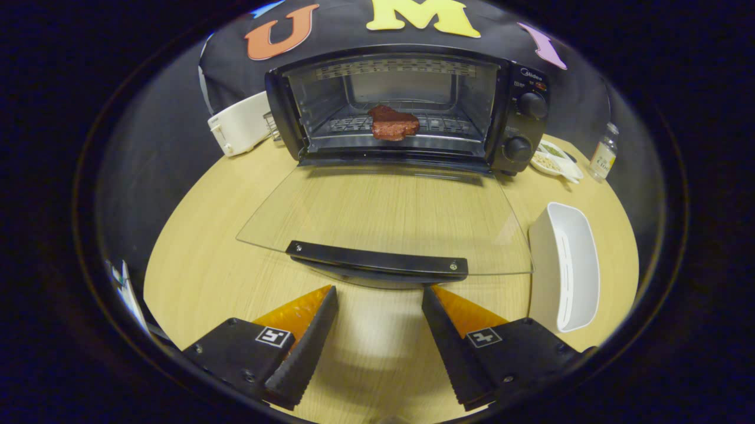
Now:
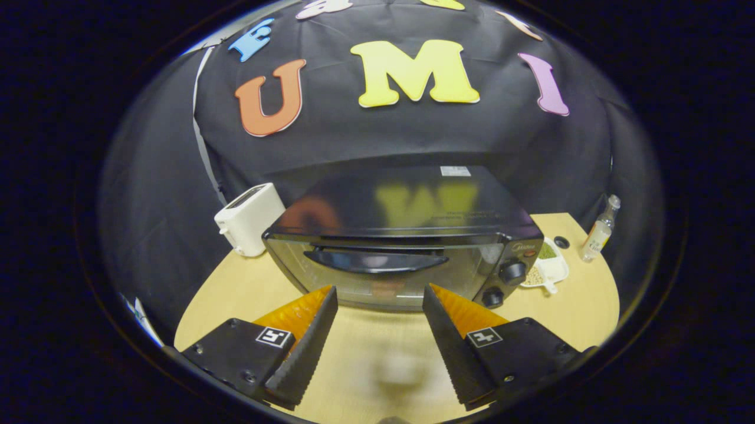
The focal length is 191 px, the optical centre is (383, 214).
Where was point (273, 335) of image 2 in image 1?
on the gripper
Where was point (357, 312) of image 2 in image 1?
[356, 168]
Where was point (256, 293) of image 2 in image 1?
[238, 181]
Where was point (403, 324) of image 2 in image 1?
[414, 177]
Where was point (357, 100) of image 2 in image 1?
[364, 25]
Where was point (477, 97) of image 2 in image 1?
[477, 34]
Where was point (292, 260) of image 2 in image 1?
[292, 95]
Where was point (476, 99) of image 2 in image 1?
[476, 35]
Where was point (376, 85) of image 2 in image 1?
[383, 17]
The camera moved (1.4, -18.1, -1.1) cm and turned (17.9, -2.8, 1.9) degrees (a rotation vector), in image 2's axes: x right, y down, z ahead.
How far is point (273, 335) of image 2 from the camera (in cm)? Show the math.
In image 1: it moves with the camera, so can't triangulate
Estimated depth ~ 6.0 cm
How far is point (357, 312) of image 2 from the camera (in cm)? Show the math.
In image 1: (356, 168)
Lens distortion: too large to triangulate
Estimated depth ~ 29.0 cm
